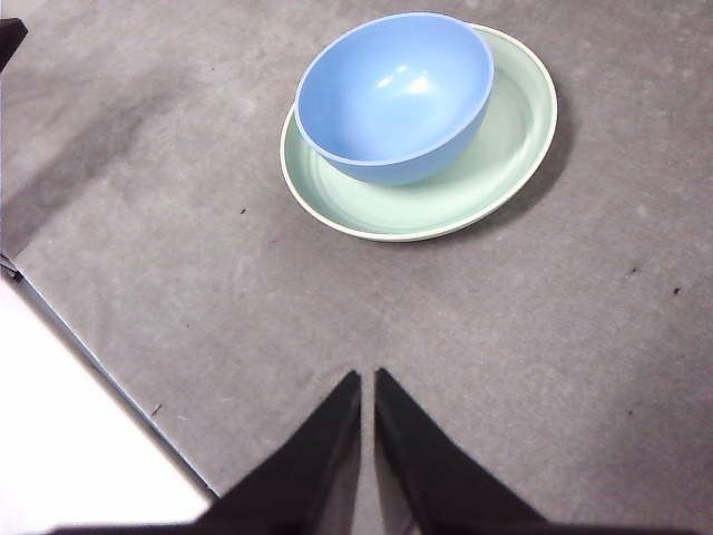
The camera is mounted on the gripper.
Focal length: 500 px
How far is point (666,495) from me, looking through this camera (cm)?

24.8 centimetres

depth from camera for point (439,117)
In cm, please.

38.0 centimetres

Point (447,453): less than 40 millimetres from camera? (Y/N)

N

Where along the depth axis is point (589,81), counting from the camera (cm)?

37.4 centimetres

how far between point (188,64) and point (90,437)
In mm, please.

358 millimetres

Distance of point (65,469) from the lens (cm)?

33.6 centimetres

